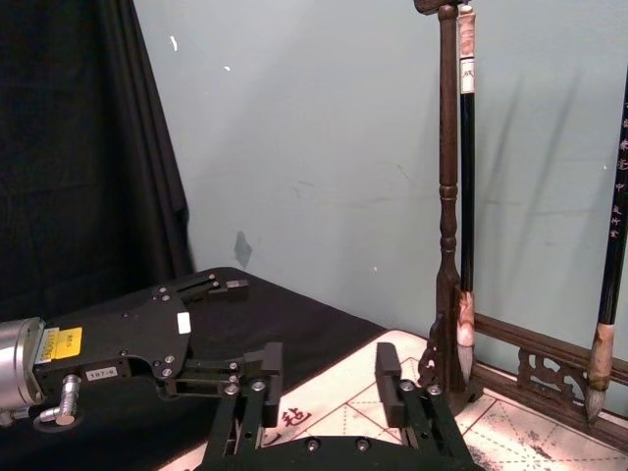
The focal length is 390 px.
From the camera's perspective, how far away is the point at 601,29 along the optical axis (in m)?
0.274

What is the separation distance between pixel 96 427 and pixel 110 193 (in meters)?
0.573

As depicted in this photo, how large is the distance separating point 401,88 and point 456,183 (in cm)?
17.5

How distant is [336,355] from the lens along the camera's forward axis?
451mm

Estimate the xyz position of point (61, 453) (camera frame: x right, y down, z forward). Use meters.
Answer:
(-0.229, 0.200, 0.351)

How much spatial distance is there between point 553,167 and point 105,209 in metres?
0.813

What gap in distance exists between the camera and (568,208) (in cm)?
31.9

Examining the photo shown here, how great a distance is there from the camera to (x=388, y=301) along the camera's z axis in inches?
19.65

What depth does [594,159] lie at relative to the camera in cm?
29.8

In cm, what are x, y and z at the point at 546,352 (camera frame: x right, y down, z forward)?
(15.6, 7.8, 25.5)

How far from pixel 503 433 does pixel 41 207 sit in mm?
821

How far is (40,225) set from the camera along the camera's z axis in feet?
2.404

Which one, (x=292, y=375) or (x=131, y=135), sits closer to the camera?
(x=292, y=375)

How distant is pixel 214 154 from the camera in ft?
2.379

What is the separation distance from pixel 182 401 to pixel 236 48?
49.9 centimetres

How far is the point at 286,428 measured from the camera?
350mm

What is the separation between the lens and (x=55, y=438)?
1.213 feet

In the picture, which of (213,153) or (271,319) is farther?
(213,153)

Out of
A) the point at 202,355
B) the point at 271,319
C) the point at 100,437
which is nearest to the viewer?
the point at 100,437

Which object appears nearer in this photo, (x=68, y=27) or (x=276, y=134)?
(x=276, y=134)

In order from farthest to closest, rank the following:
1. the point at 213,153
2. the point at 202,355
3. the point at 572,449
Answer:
1. the point at 213,153
2. the point at 202,355
3. the point at 572,449

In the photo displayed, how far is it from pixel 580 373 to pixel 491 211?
0.553ft

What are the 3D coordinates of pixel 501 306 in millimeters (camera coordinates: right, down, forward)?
(191, 71, 385)
